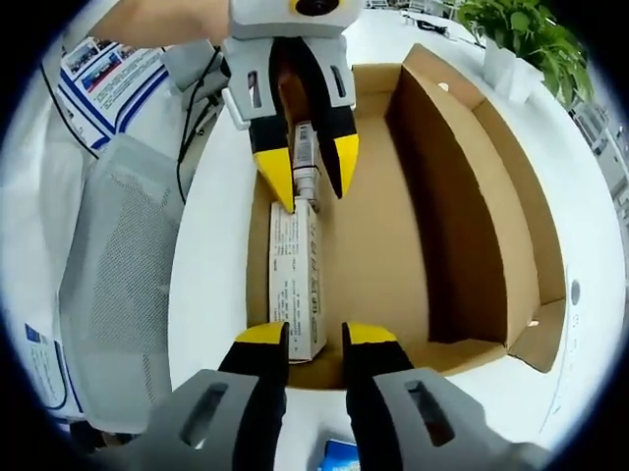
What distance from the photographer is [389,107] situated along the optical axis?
23.1 centimetres

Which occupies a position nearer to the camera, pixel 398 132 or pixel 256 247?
pixel 256 247

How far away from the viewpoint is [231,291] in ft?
0.682

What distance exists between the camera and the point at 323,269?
19.5cm

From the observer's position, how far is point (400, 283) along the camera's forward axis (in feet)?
0.578

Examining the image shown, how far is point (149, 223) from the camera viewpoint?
0.772 feet

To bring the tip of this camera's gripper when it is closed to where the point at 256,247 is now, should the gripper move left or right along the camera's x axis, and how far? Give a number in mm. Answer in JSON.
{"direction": "left", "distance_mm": 50}

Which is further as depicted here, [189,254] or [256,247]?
[189,254]

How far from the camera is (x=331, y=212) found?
214 mm

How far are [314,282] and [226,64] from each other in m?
0.163

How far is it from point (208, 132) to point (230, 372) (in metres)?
2.029

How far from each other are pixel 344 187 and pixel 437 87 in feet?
0.664

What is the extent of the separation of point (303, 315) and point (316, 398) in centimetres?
11.1

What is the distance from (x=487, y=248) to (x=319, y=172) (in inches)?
7.07

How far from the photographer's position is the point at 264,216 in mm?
146

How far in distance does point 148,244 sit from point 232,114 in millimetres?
252

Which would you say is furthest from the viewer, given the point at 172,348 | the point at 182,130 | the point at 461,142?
the point at 182,130

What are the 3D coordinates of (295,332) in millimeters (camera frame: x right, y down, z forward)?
(-13, 64, 121)

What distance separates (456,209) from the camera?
0.137 metres

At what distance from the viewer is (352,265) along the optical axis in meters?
0.192

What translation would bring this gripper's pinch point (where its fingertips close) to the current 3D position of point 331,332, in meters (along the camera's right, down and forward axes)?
(0.003, 0.036, 0.045)

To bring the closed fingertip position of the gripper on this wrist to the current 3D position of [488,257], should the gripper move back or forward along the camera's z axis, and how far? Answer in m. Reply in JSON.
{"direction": "back", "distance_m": 0.030}

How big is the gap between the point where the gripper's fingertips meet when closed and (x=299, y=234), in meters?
0.061

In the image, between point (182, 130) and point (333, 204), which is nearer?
point (333, 204)

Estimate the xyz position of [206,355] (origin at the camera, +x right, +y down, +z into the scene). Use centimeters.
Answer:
(-12.6, 14.5, 18.5)

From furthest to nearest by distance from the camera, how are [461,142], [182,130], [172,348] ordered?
[182,130] → [172,348] → [461,142]

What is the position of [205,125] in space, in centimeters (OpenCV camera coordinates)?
(-107.8, -105.1, 163.3)
